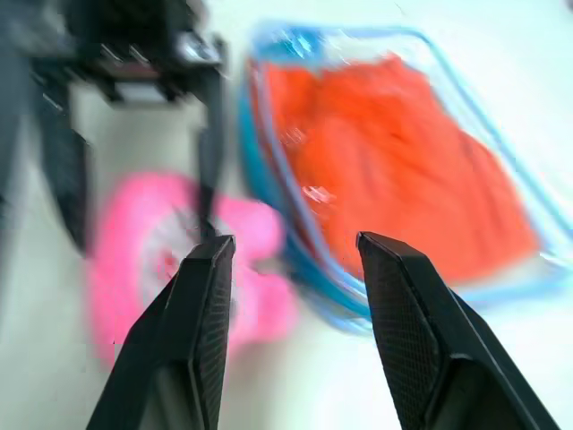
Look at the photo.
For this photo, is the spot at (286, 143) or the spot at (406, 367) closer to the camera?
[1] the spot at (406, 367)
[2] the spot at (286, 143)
[1]
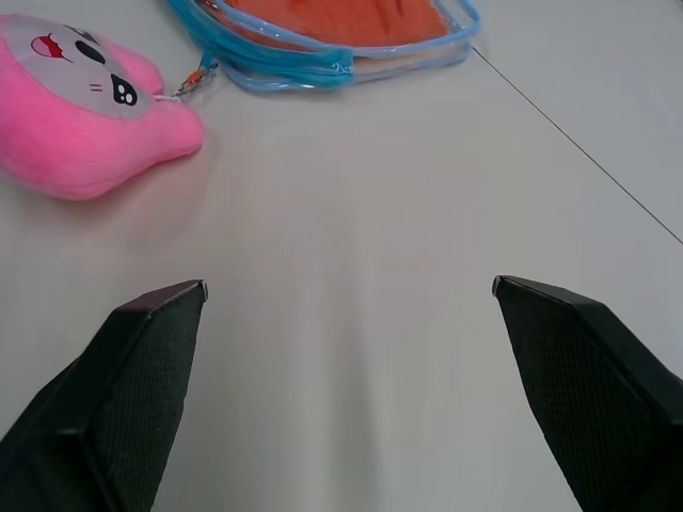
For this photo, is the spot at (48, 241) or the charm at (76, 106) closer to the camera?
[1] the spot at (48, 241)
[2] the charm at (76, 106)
[2]
